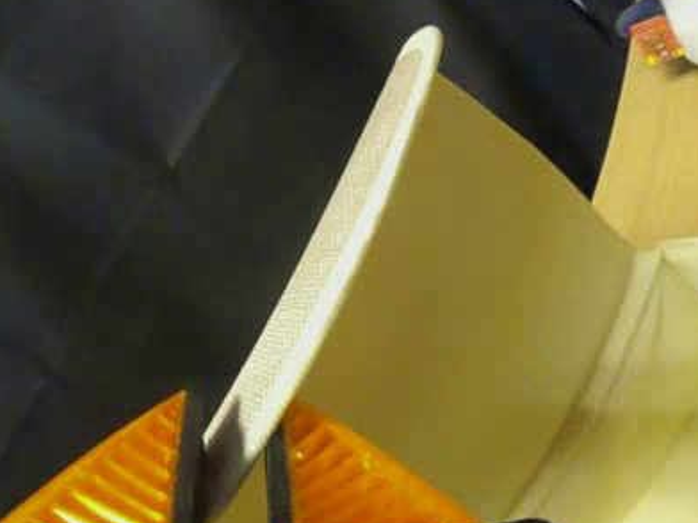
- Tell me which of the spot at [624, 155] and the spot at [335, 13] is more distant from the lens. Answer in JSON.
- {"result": "spot at [335, 13]"}
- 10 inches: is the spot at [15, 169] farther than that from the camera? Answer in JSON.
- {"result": true}
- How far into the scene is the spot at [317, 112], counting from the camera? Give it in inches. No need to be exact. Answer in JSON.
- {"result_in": 31}
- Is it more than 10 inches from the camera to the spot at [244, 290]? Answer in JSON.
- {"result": true}
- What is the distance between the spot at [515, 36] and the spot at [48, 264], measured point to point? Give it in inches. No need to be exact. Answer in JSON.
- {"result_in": 31}
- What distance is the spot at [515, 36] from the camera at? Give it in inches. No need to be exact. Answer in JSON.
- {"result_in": 33}
